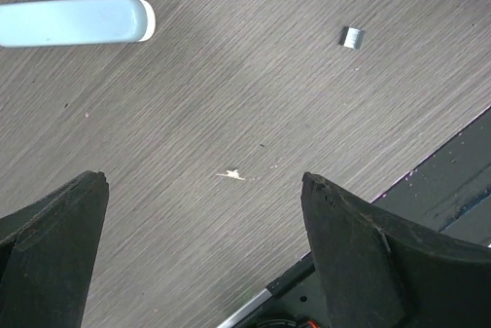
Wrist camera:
From the tips of the fingers, how far forward along the approach axis is the pale teal block at pixel (71, 21), in cm? Reply in plain English.
Looking down the gripper's axis, the fingertips are behind the pale teal block at pixel (71, 21) by 12.3 centimetres.
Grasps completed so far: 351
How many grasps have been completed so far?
351 grasps
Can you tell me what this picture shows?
A worn grey surface with a pale blue rounded object in one corner, a small shiny metallic piece, and two dark gripper fingers reaching in from the bottom.
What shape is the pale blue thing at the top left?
It is an elongated bar with rounded corners at its visible end.
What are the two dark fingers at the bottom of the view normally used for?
They are normally used for gripping and picking up objects.
Would you say the pale teal block at pixel (71, 21) is left or right of the gripper? Reply in plain English.
The pale teal block at pixel (71, 21) is positioned to the gripper's left.
